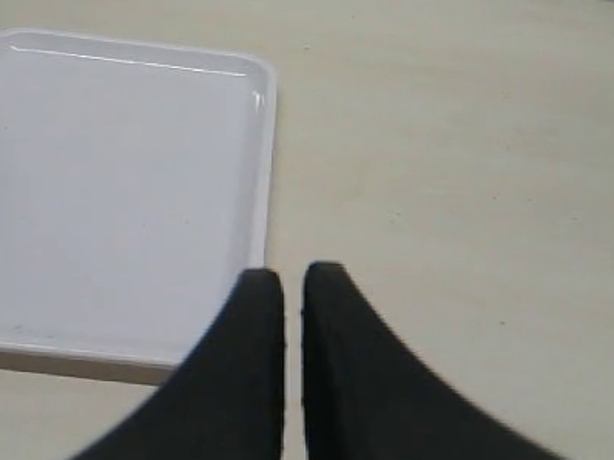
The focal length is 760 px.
What's the camera depth reading for pixel (x=401, y=352), in millimetres?
90
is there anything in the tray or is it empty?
looks empty, from what's in view
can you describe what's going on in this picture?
a shallow white tray sits on a pale, wood-like surface, partly cut off at the left side of the view. two dark gripper fingers reach in from the bottom, blurry and close together. the rest of the surface looks clear.
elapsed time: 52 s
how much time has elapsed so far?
52 seconds have elapsed.
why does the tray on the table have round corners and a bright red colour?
the tray isn't red, it's white.
Compute the depth of the tray seen at (x=62, y=190) in camera coordinates. In millimetres, please.
400
